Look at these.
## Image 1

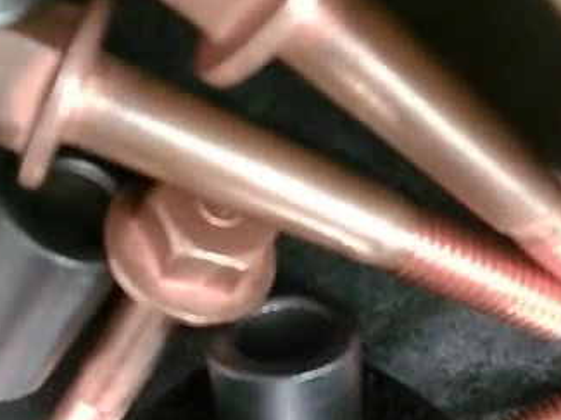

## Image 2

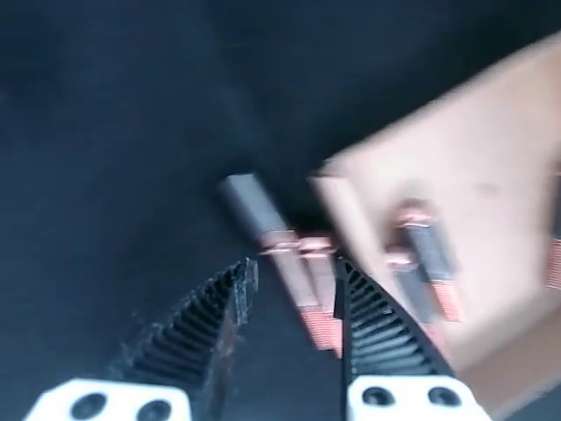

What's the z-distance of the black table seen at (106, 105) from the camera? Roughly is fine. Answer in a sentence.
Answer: In camera coordinates, the black table seen at (106, 105) has a depth of 8in.
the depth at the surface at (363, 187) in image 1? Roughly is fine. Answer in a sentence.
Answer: Looking through the camera, the surface at (363, 187) in image 1 is about 3in away.
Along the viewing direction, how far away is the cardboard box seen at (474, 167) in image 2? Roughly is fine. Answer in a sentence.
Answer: The cardboard box seen at (474, 167) in image 2 is at a depth of 9in.
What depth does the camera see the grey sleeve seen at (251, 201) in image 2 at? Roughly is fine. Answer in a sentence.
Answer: Along the camera's viewing axis, the grey sleeve seen at (251, 201) in image 2 is 8in out.
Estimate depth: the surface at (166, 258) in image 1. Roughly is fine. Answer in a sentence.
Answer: From the lens, the surface at (166, 258) in image 1 is about 3in away.
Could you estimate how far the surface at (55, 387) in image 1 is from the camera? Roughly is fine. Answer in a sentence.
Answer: The range from the camera to the surface at (55, 387) in image 1 is 5in.
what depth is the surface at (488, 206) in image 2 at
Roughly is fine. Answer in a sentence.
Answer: The surface at (488, 206) in image 2 lies at roughly 9in from the camera.
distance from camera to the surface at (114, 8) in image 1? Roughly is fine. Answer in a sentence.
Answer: The distance between the lens and the surface at (114, 8) in image 1 is 3in.
